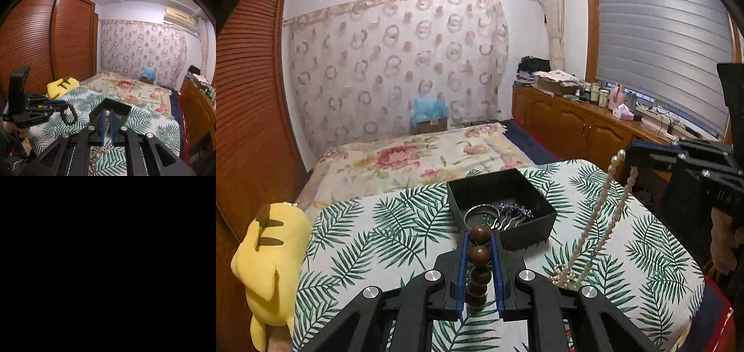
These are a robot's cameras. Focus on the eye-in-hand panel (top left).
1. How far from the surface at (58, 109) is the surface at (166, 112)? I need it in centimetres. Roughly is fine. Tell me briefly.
As the crow flies, the surface at (166, 112) to the surface at (58, 109) is 98 centimetres.
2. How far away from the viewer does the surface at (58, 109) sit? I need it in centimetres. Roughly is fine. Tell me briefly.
The camera sees the surface at (58, 109) at a depth of 17 centimetres.
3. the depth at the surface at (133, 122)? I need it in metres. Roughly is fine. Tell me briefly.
The surface at (133, 122) is at a depth of 0.33 metres.
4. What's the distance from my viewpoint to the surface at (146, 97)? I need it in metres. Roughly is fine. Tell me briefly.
From where the picture was taken, the surface at (146, 97) is about 1.01 metres away.
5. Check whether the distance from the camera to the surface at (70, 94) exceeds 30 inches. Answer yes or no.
no
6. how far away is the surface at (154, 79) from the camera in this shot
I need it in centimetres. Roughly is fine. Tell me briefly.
The distance from the camera to the surface at (154, 79) is 174 centimetres.
